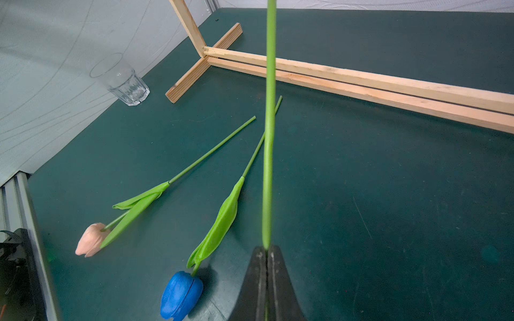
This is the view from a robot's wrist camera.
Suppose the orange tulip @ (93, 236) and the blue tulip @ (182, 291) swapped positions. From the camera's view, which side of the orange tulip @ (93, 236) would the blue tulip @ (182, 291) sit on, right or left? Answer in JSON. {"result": "left"}
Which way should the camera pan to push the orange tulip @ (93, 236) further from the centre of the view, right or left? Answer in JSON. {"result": "right"}
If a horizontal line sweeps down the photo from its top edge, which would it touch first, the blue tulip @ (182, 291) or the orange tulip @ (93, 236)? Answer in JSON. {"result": "the orange tulip"}
